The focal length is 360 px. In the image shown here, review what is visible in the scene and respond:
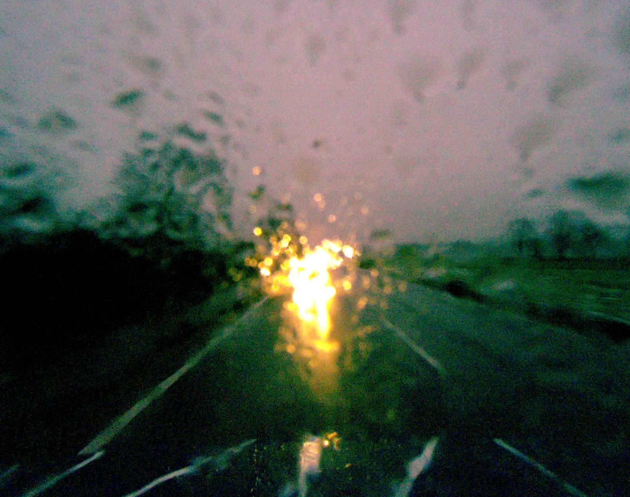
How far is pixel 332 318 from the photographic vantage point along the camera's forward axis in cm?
928

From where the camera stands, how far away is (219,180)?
2398cm

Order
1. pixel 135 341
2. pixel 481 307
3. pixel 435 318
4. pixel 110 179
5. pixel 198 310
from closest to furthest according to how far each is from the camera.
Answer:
pixel 135 341
pixel 435 318
pixel 481 307
pixel 198 310
pixel 110 179

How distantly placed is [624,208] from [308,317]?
7.96m

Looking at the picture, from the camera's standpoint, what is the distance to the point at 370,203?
2593mm

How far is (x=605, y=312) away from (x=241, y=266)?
2384 centimetres

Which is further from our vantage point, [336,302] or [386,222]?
[336,302]

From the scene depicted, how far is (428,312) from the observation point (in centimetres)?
1010

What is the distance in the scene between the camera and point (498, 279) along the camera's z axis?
3293 cm

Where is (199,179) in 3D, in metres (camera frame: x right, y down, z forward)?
(-7.72, -4.57, 23.85)

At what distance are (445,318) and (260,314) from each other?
504 centimetres

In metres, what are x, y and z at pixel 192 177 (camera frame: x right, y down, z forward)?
(-8.19, -4.64, 23.73)

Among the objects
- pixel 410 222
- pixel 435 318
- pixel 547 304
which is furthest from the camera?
pixel 547 304

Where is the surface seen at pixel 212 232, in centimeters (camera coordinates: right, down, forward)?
(-707, -107, 2445)

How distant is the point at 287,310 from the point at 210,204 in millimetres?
17488

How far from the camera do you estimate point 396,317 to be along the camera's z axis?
926 cm

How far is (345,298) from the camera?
43.4ft

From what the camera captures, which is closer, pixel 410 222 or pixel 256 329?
pixel 410 222

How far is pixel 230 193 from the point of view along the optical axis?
24248mm

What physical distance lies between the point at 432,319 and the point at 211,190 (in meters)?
19.2

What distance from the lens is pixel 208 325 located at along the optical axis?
344 inches

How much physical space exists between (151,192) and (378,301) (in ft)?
53.9

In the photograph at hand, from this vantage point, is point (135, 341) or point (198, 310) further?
point (198, 310)
